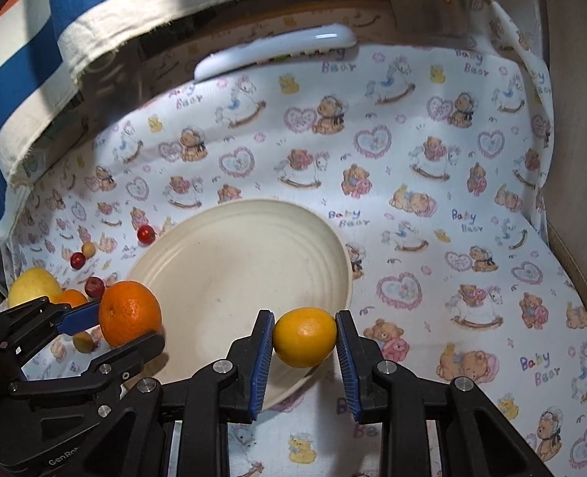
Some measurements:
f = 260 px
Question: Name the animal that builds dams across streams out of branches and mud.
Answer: The beaver

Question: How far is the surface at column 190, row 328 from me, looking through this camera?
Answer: The surface at column 190, row 328 is at a depth of 0.177 m.

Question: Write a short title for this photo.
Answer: Robot grippers at a patterned table

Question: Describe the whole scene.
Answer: Two black robot grippers reach over a table covered with a white cloth printed with teddy bears and hearts. A round cream plate sits on the cloth, with orange and yellow fruit-like objects and some small red and brown round items towards the left. A pale, rounded bar is visible near the top.

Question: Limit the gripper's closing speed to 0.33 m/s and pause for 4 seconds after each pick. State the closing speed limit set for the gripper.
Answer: 0.33 m/s

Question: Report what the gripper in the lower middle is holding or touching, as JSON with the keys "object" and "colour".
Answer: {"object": "round citrus-like fruit", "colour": "yellow-orange"}

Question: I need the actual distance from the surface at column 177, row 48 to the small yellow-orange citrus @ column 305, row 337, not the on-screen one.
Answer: The vector from the surface at column 177, row 48 to the small yellow-orange citrus @ column 305, row 337 has a length of 0.385 m.

